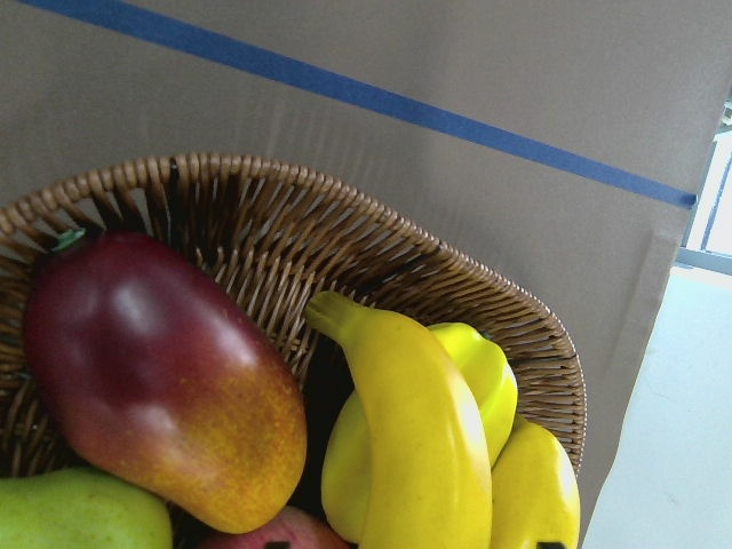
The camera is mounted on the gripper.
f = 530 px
**Question:** How much jaw opening does the mango at (150, 378) require, in cm? Leave out the unit.
**Answer:** 6.3

**Question:** How far back from the lens is the mango at (150, 378), in cm? Leave out the unit.
**Answer:** 15.2

**Question:** Determine the length of the mango at (150, 378). Answer in cm. Leave out the unit.
**Answer:** 11.0

